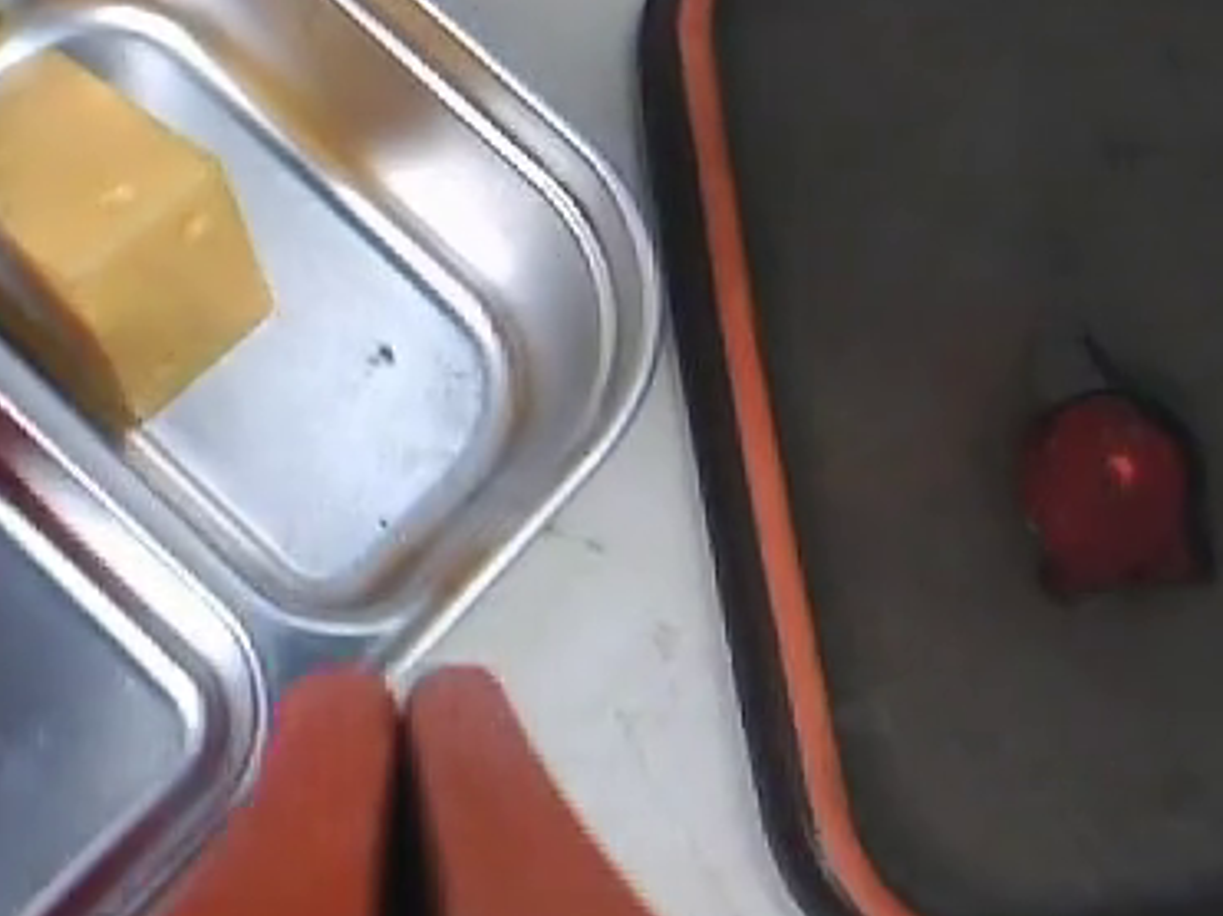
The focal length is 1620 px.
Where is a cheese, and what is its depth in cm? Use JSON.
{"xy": [117, 222], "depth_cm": 25.9}
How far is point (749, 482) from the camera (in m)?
0.294
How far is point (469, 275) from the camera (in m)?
0.304
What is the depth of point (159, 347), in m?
0.281
